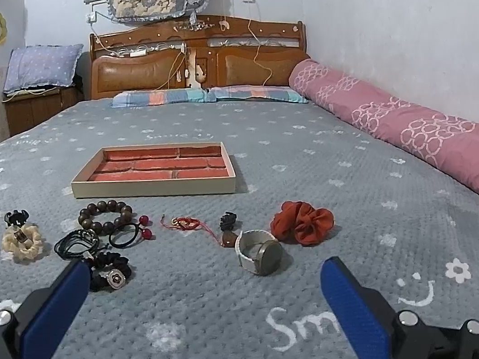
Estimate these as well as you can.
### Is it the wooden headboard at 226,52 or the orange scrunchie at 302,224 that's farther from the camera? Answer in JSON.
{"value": "wooden headboard"}

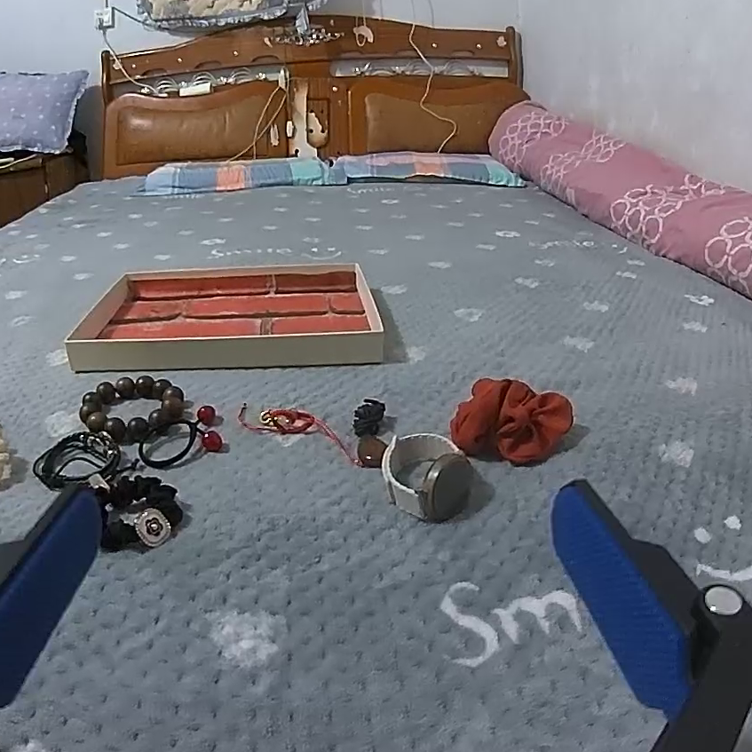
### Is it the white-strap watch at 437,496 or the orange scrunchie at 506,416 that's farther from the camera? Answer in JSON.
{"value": "orange scrunchie"}

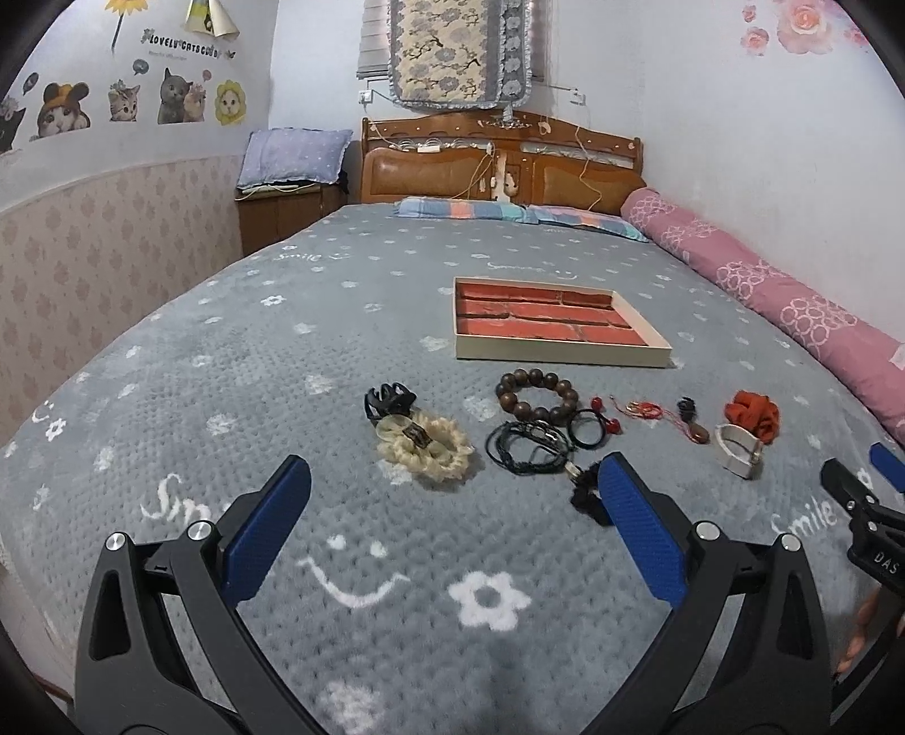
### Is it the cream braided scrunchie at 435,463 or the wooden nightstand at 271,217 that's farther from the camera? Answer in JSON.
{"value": "wooden nightstand"}

